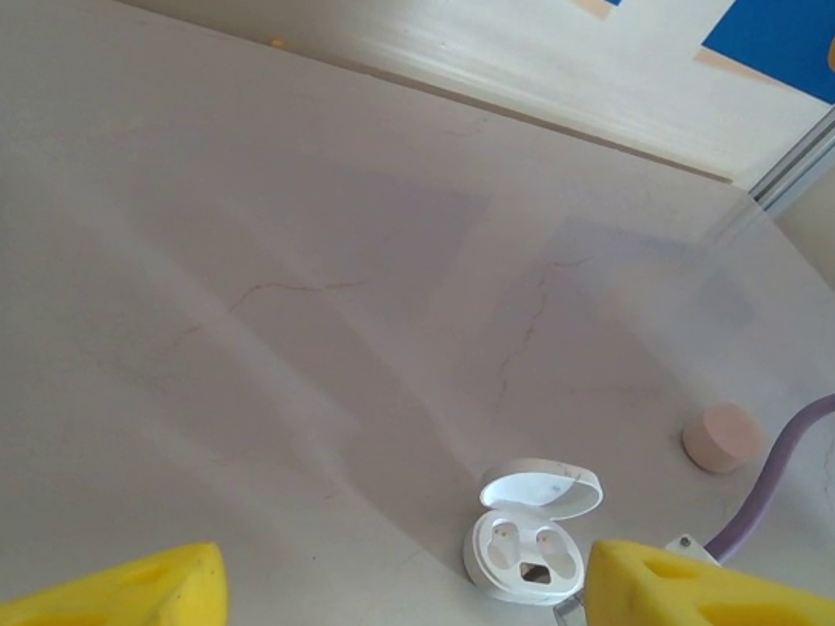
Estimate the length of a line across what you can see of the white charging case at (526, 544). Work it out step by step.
Physical span ≈ 6.4 cm
Edge pixels: (514, 602), (546, 460)
Apparent span = √((546 - 514)² + (602 - 460)²) = 146 px
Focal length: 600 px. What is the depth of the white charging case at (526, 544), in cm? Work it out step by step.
Depth = focal length × physical span / apparent span = 600 × 6.4 / 146 = 26.3 cm
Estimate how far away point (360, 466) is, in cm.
29.1
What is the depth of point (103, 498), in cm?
23.3
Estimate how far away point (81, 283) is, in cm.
29.1
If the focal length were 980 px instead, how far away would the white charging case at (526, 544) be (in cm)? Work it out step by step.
Depth = focal length × physical span / apparent span = 980 × 6.4 / 146 = 43.0 cm
